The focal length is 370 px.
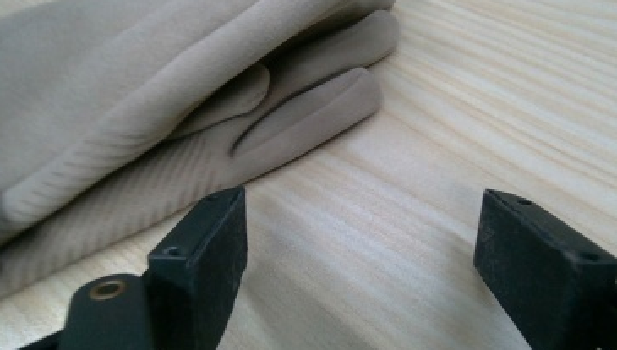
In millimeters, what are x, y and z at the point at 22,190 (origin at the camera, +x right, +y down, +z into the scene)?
(-88, 5, 117)

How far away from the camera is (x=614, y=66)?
140mm

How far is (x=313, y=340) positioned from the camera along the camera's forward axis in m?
0.102

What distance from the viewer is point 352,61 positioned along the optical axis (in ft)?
0.473

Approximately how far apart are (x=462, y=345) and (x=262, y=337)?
0.056 meters

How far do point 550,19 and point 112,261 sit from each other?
0.195 m

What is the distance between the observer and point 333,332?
103 mm

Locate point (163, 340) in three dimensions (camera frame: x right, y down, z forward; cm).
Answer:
(-2.5, 2.9, 6.5)

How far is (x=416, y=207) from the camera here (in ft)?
0.391

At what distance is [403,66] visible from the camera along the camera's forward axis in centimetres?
14.8

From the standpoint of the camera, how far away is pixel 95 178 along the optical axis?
0.118 m

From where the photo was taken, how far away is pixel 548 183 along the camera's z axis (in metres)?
0.120

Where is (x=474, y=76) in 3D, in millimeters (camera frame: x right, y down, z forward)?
(66, -39, 143)

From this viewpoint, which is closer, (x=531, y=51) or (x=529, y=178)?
(x=529, y=178)

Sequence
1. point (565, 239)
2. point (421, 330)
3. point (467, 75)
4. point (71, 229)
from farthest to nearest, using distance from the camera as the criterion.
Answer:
point (467, 75)
point (71, 229)
point (421, 330)
point (565, 239)

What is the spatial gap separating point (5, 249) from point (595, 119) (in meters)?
0.207

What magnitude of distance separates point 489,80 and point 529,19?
41mm

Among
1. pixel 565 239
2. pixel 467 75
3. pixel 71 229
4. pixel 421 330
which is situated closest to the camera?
pixel 565 239

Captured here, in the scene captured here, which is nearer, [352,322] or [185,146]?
[352,322]

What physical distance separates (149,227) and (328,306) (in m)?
0.065

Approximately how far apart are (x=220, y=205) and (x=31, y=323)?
0.256ft

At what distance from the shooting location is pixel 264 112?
0.442 feet

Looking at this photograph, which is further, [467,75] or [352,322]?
[467,75]
